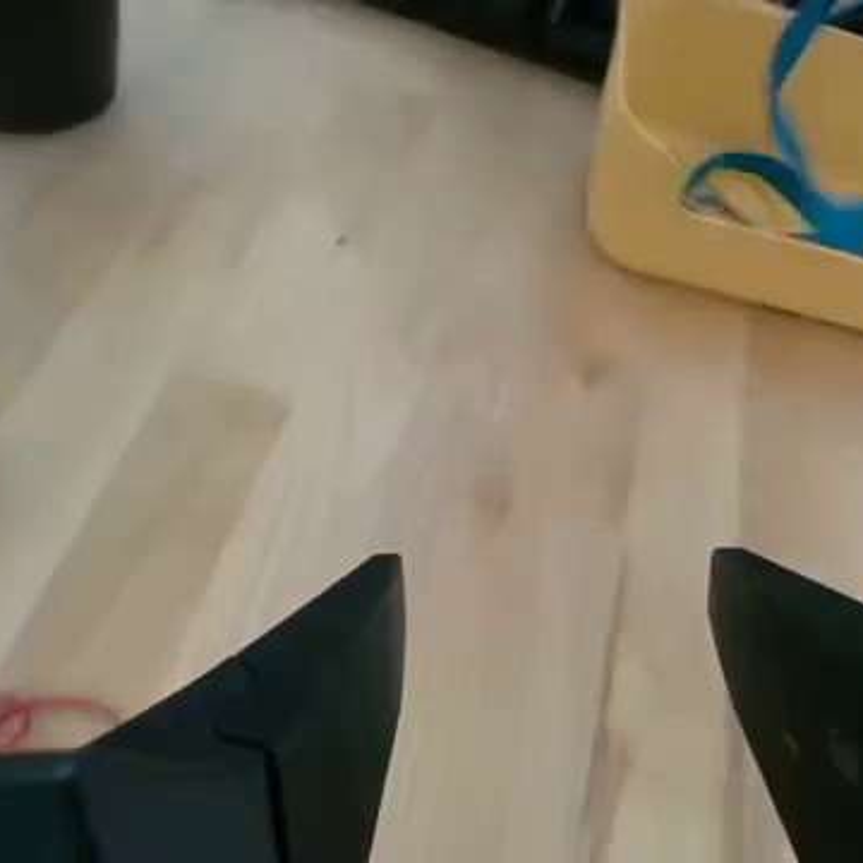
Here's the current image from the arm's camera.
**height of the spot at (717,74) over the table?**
roughly 47 millimeters

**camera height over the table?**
roughly 262 millimeters

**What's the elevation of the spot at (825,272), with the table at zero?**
roughly 40 millimeters

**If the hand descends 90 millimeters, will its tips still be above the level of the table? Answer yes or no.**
yes

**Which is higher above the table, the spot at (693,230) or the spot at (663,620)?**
the spot at (693,230)

